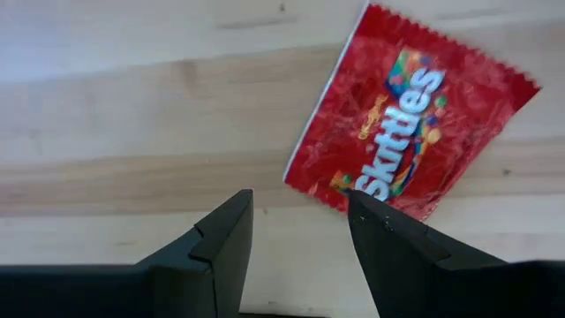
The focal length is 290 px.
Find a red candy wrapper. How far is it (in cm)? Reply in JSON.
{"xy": [420, 98], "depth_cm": 11.2}
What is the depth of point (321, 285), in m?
0.151
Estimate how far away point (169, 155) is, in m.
0.144
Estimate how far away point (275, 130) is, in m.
0.131
